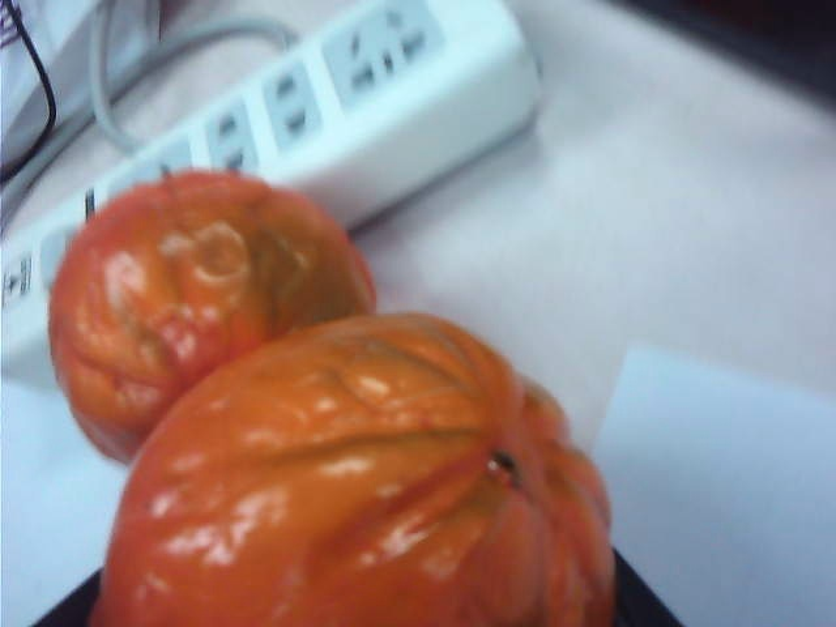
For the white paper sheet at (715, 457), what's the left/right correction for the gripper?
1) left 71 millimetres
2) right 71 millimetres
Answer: 2
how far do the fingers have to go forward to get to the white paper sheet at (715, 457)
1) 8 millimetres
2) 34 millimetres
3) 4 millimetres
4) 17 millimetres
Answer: 2
